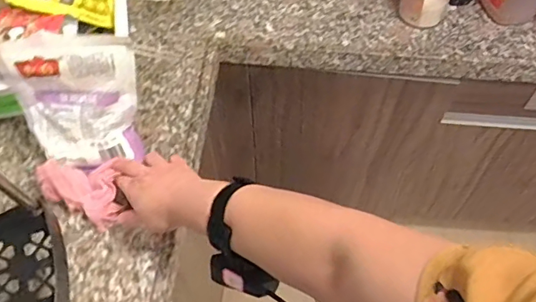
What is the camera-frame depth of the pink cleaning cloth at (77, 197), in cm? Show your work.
Opposite edges: (40, 189), (116, 189)
Real size across the line of sight ~ 9.9 cm
Size in the image = 116 - 40 = 76 px
Focal length ~ 480 px
Distance = focal length * real size / size in the image = 480 * 9.9 / 76 = 62.5 cm
